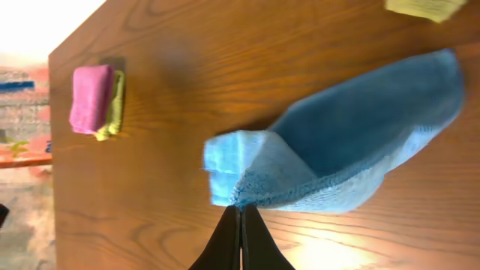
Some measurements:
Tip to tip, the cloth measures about three hundred nine millimetres.
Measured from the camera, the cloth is two hundred fifty millimetres away.
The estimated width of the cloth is one hundred twenty-eight millimetres.
